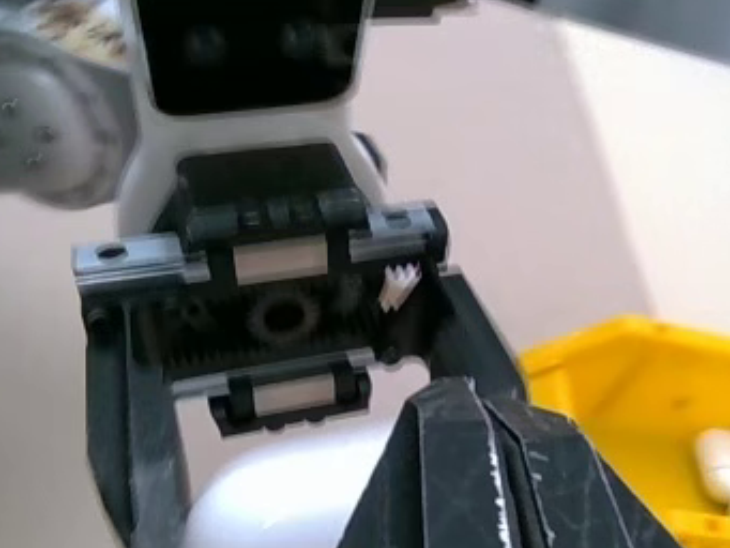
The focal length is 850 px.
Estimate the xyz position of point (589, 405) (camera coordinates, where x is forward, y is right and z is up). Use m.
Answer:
(0.406, 0.111, -0.065)

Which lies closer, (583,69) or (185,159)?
(185,159)

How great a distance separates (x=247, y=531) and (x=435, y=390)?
5.2cm

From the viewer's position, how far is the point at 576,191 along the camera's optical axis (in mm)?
573

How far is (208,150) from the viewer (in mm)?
179

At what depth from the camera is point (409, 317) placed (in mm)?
181

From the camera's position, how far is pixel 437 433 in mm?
74

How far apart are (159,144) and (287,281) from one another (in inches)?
1.49

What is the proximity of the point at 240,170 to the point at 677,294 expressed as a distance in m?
0.410

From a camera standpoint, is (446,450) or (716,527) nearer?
(446,450)

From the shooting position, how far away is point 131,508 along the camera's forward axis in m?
0.130

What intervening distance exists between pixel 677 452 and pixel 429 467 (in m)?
0.392

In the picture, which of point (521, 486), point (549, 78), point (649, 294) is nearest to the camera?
point (521, 486)

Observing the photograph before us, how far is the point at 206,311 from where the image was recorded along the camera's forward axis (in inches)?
6.78

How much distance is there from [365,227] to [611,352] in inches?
9.66

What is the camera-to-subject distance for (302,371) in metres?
0.183

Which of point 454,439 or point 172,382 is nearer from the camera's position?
point 454,439

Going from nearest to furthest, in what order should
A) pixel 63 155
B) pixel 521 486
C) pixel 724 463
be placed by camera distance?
pixel 521 486 → pixel 63 155 → pixel 724 463

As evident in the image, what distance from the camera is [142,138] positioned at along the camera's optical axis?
0.577 feet

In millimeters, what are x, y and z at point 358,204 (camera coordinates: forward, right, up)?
(171, -1, 14)

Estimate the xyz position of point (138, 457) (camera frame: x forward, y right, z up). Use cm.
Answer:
(13.6, -3.6, -3.0)

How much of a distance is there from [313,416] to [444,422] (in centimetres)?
12.2

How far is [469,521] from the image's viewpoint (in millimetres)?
64
